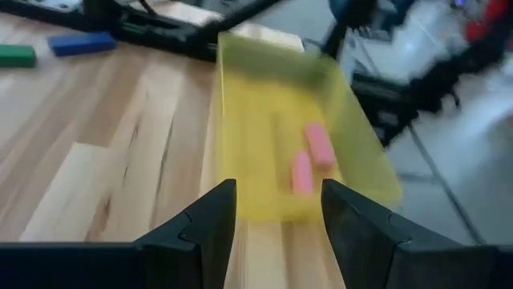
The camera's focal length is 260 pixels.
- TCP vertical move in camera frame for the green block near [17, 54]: Up.
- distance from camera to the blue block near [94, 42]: 0.350 m.
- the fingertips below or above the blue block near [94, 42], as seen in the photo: Below.
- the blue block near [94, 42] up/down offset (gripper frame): Up 0.069 m.
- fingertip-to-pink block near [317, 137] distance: 0.256 m.
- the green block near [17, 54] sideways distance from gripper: Left 0.289 m.
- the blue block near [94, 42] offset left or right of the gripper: Left 0.234 m.
